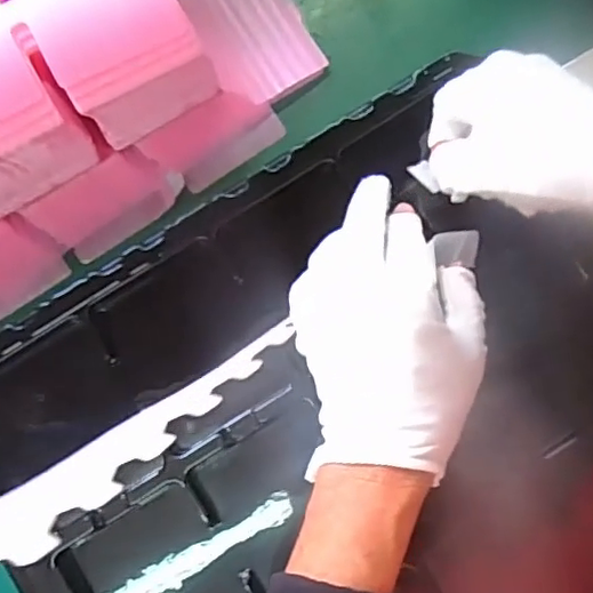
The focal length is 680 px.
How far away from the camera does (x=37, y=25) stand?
366 millimetres

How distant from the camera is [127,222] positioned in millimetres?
441

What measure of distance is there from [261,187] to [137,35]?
0.10 m

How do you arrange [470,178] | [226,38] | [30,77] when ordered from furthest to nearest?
[226,38] > [30,77] > [470,178]

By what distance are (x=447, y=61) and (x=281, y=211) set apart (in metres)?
0.12

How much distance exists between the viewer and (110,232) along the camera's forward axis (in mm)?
440

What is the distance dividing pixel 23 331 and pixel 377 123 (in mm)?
225

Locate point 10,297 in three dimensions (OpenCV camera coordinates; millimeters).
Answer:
(-179, 1, 440)

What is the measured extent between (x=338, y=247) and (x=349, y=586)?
0.16m

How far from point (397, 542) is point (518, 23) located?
331mm

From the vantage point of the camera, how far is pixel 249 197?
0.38m

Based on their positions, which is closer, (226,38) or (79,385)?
(79,385)

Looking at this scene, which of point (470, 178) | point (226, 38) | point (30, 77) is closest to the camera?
point (470, 178)

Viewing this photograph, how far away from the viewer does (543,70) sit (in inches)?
12.53

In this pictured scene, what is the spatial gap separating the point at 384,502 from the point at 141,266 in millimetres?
184

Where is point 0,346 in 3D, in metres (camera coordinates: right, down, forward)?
(-0.159, 0.027, 0.376)

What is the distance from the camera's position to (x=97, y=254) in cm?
44.0

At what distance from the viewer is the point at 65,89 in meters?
0.36

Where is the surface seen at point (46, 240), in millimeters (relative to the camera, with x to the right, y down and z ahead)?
(-156, -35, 439)

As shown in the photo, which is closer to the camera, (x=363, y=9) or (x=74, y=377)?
(x=74, y=377)

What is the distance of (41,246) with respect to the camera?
0.44 metres

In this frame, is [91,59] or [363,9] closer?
[91,59]

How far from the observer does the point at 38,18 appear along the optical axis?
1.200 ft
